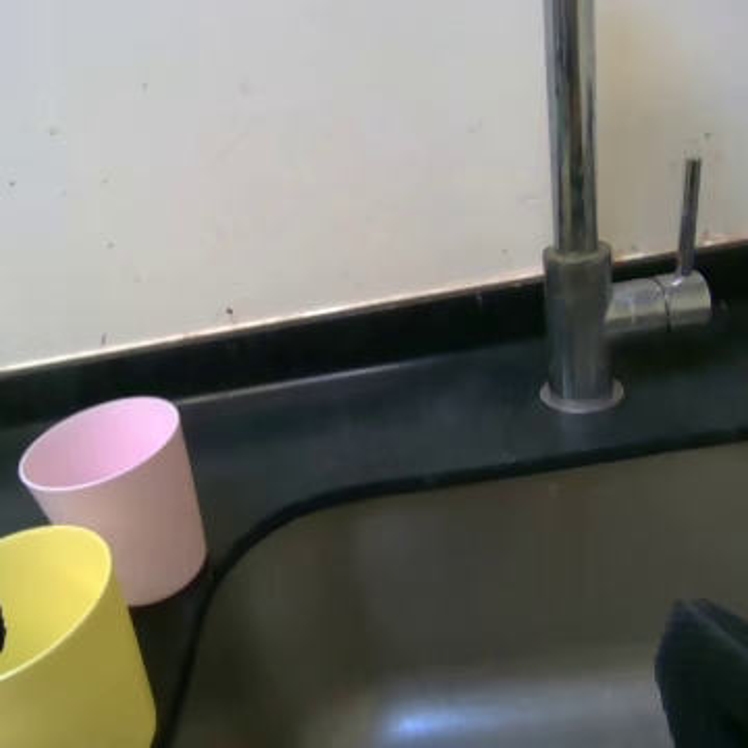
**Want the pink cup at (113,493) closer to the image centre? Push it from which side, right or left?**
left

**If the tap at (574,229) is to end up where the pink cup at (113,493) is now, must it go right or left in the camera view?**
left

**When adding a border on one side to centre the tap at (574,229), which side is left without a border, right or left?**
left

